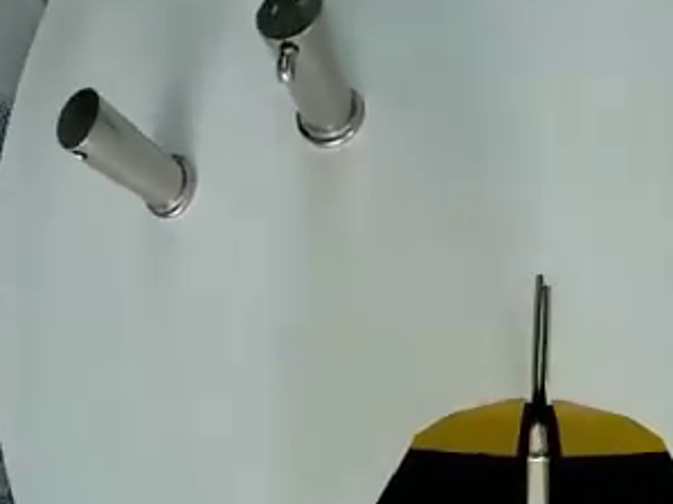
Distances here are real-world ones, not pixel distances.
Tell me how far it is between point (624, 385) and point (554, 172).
8.3cm

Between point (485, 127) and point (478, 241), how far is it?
4.4cm

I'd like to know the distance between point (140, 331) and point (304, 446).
7.8cm

